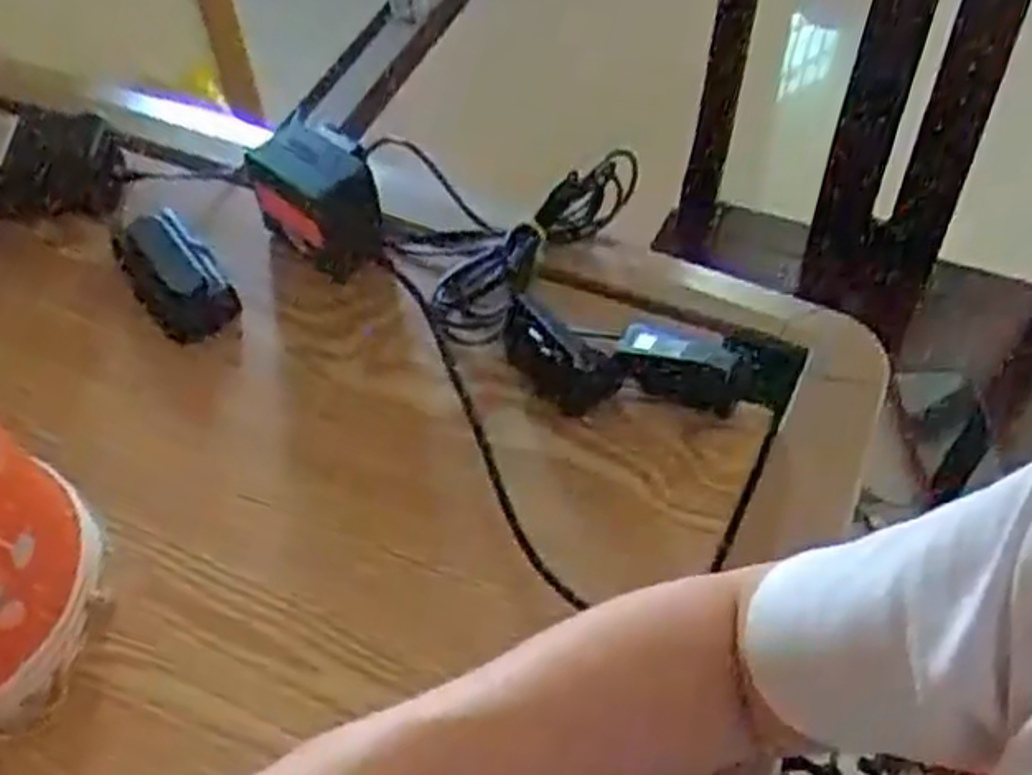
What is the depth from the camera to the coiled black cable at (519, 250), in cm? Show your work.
Edge pixels: (626, 148), (445, 335)
Actual span parallel to the image plane ≈ 16.6 cm
Span in pixels = √((626 - 445)² + (335 - 148)²) = 260 px
Focal length ≈ 1090 px
Depth = focal length · actual span / span in pixels = 1090 · 16.6 / 260 = 69.6 cm
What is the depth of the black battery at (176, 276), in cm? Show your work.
Edge pixels: (131, 220), (218, 333)
Actual span parallel to the image plane ≈ 9.3 cm
Span in pixels = √((218 - 131)² + (333 - 220)²) = 143 px
Depth = focal length · actual span / span in pixels = 1090 · 9.3 / 143 = 70.9 cm
